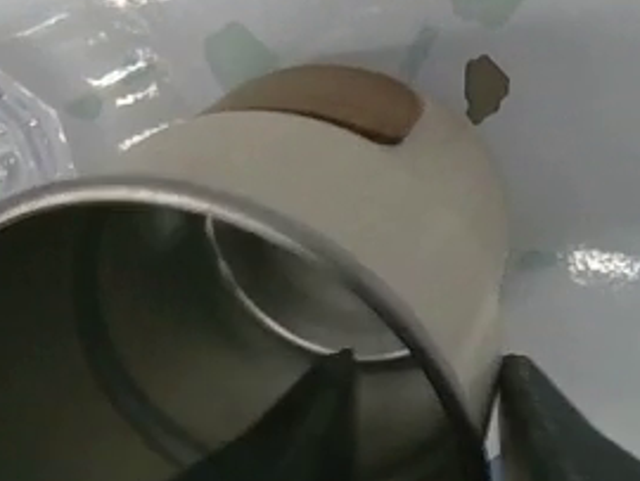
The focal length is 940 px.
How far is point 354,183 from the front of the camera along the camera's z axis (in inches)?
4.95

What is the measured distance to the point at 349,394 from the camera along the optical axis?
131 mm

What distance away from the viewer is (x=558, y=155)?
0.560ft

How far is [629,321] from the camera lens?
0.586ft

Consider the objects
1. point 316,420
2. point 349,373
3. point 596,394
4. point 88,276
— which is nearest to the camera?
point 316,420

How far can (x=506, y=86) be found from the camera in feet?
0.555

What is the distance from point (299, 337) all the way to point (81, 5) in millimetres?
78

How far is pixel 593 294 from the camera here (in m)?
0.179

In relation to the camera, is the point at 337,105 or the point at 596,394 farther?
the point at 596,394

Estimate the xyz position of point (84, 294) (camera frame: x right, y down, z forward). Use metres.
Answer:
(-0.039, 0.009, 0.161)

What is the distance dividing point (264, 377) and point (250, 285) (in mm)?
19

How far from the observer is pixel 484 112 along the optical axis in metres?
0.172

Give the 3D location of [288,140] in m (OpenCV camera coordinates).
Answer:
(-0.004, -0.014, 0.132)

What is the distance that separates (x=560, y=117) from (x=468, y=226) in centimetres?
3.6

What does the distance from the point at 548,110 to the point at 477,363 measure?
2.41 inches

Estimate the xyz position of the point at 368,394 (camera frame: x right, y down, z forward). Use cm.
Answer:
(1.0, 3.0, 18.3)

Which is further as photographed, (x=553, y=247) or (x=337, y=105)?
(x=553, y=247)

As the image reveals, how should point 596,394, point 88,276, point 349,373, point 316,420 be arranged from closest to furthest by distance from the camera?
point 316,420
point 349,373
point 88,276
point 596,394

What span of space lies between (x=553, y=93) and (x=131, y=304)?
0.279ft

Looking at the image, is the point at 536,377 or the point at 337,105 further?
the point at 337,105

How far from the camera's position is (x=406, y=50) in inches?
6.79

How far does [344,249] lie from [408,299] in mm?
10

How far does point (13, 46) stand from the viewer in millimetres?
198
